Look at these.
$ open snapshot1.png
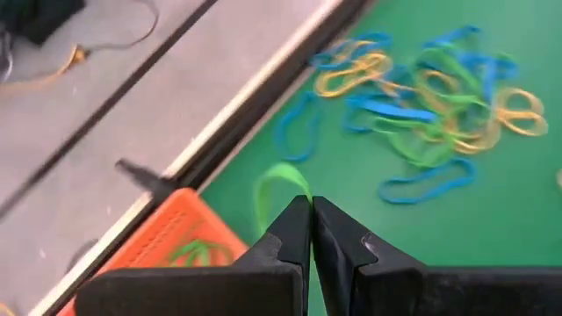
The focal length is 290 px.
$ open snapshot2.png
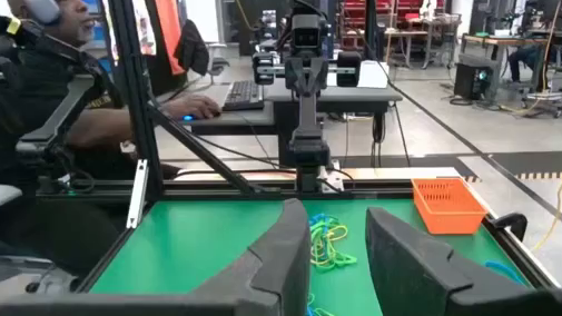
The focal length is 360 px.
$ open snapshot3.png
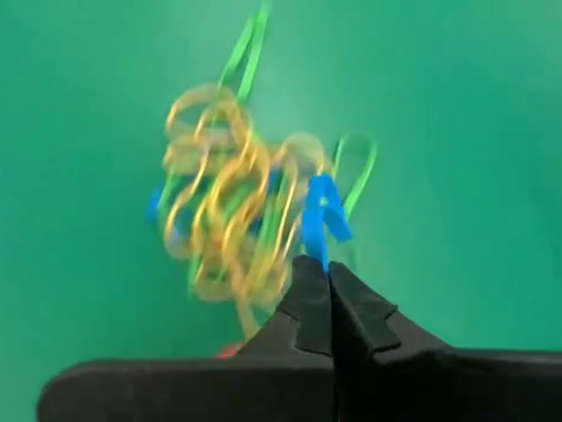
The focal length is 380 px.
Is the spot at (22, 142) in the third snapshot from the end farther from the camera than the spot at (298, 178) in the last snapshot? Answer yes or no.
Yes

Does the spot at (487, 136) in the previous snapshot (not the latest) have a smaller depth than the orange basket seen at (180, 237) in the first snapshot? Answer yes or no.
No

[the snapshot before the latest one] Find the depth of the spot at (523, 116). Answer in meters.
Approximately 3.96 metres

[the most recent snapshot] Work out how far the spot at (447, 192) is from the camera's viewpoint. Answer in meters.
Approximately 0.27 metres

